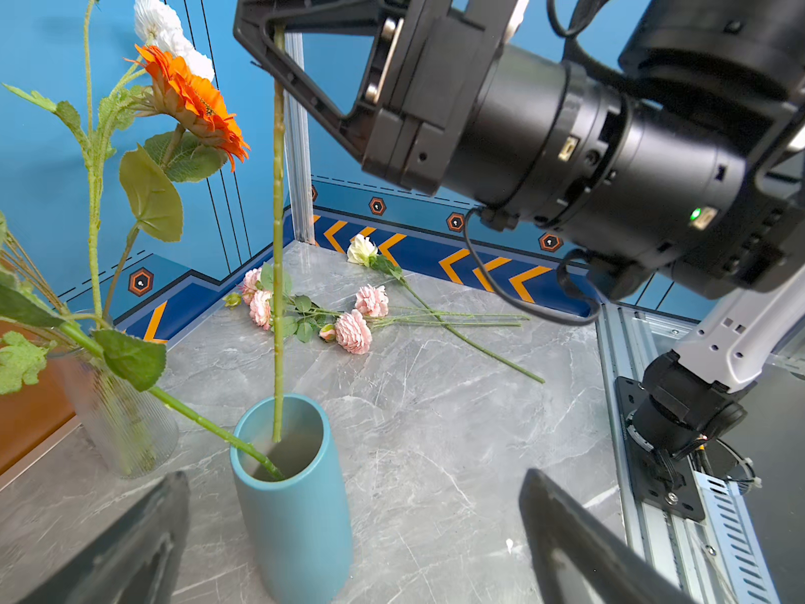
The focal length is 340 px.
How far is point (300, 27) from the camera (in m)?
0.15
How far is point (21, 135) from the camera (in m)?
0.40
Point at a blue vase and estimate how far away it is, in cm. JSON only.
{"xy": [293, 510], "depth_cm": 23.3}
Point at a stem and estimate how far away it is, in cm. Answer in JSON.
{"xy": [404, 282], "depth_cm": 76.6}
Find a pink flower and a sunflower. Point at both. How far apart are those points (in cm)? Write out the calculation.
Pink flower: pixel (353, 334), depth ≈ 57.6 cm
Sunflower: pixel (182, 97), depth ≈ 27.3 cm
Offset across the image ≈ 25.1 cm
Depth offset = 57.6 - 27.3 = 30.3 cm
Total distance = √(offset across the image² + depth offset²) = √(25.1² + 30.3²) = 39.3 cm
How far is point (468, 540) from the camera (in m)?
0.39
